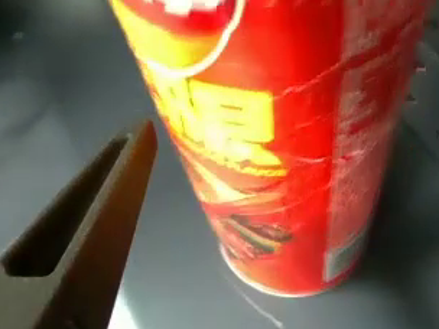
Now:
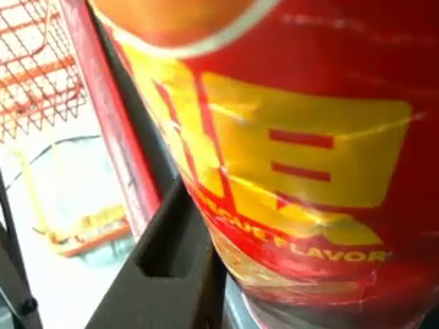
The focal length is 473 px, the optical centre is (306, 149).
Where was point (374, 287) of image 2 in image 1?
on the gripper
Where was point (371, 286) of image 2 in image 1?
on the gripper
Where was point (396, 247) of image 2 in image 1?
on the gripper
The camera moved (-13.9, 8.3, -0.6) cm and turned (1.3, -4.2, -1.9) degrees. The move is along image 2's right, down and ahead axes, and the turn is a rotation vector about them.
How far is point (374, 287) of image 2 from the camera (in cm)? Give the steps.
Match in image 1: it moves with the camera, so can't triangulate
Estimated depth ≈ 7.8 cm
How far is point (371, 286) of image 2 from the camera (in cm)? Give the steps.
Match in image 1: it moves with the camera, so can't triangulate
Estimated depth ≈ 7.7 cm
